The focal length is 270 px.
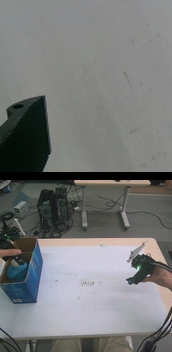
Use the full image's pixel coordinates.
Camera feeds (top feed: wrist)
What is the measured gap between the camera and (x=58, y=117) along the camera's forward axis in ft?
0.668

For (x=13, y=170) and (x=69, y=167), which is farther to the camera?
(x=69, y=167)

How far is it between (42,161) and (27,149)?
0.58 inches

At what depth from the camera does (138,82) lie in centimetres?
20.8

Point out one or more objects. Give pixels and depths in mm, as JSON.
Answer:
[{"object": "white sheet", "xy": [111, 38], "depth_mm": 212}]

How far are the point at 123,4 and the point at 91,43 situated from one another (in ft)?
0.138

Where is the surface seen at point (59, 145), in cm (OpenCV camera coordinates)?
(-1.9, 4.4, 20.1)

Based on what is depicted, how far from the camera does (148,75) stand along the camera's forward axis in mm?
209

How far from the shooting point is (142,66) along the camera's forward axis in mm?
210

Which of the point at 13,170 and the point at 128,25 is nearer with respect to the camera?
the point at 13,170

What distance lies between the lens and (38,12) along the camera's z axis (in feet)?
0.696

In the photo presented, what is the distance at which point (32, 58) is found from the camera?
0.682ft

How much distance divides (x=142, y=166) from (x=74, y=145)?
0.055 metres

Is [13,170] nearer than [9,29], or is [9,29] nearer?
[13,170]

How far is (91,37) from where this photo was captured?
0.693ft

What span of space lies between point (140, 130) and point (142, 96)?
0.089 ft

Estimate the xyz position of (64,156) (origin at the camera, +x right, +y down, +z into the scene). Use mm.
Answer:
(-15, 52, 200)

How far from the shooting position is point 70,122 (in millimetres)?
203
